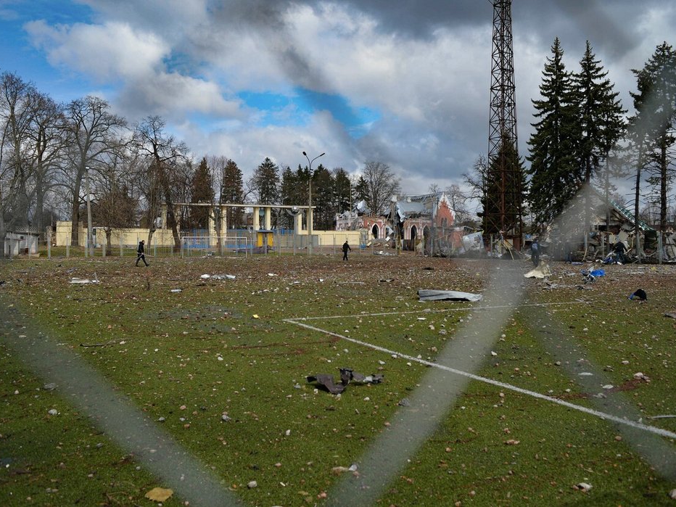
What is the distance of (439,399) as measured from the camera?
4.85 m

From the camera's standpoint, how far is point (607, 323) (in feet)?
28.5

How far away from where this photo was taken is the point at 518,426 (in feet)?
13.5

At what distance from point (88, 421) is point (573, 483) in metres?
3.56

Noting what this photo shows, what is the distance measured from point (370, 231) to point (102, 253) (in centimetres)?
3729

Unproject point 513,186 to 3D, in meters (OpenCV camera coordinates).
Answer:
(12.23, -4.65, 36.53)

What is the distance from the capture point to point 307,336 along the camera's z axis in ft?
25.0

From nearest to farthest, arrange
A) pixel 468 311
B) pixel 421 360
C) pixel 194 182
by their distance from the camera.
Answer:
1. pixel 421 360
2. pixel 468 311
3. pixel 194 182

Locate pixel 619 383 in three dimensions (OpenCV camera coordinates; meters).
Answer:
(2.88, 1.33, 5.35)

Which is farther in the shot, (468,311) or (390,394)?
(468,311)

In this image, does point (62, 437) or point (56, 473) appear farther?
point (62, 437)

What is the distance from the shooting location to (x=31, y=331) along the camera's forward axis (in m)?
7.68

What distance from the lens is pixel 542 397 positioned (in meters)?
4.88

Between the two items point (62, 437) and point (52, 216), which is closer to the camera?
point (62, 437)

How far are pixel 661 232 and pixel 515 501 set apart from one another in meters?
26.9

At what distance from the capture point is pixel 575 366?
19.8 feet

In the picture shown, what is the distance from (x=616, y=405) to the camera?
4633mm

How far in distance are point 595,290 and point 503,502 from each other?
1211 cm

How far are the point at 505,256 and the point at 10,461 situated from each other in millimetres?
31408

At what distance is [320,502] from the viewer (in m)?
2.95

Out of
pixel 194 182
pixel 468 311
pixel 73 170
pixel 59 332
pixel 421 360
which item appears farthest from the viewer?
pixel 194 182

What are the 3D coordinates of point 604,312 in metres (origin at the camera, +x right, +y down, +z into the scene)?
(5.00, 1.12, 9.81)

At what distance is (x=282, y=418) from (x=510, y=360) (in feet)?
10.8
